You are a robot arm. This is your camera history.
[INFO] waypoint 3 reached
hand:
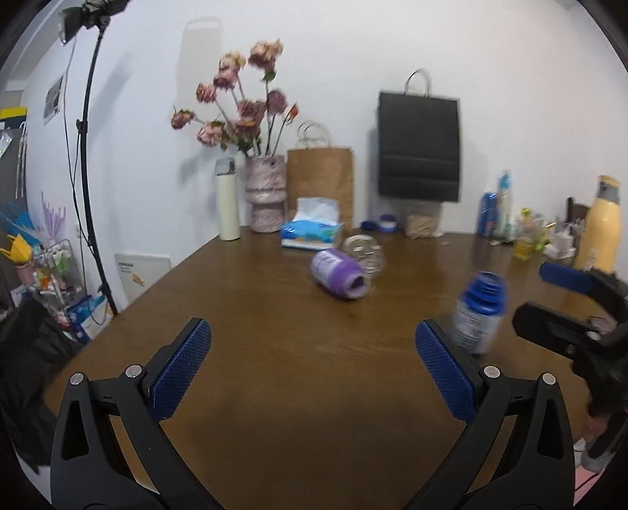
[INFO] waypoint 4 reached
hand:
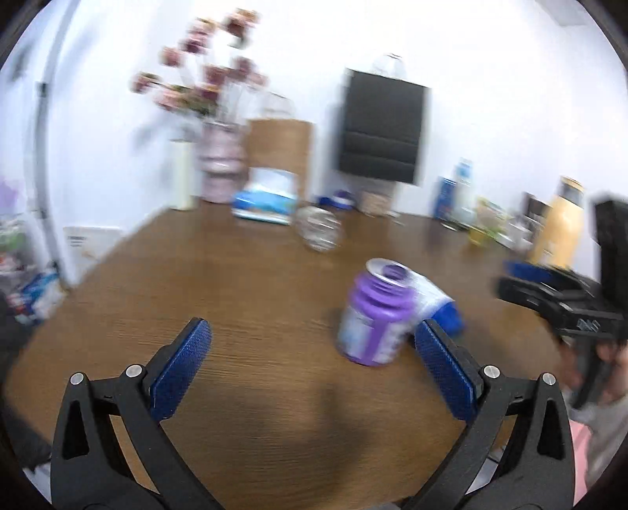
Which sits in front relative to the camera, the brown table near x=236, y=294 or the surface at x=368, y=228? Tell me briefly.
The brown table near x=236, y=294, I think.
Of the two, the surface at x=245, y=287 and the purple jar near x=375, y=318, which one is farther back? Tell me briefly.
I'd go with the surface at x=245, y=287.
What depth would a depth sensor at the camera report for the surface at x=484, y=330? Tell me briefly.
286mm from the camera.
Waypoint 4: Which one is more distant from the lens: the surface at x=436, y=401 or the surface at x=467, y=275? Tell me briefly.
That would be the surface at x=467, y=275.
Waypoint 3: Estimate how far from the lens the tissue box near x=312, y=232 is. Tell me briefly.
It's about 578mm away.
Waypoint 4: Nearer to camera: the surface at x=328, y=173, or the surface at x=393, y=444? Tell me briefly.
The nearer one is the surface at x=393, y=444.
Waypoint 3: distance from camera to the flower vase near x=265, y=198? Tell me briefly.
It's 693mm away.
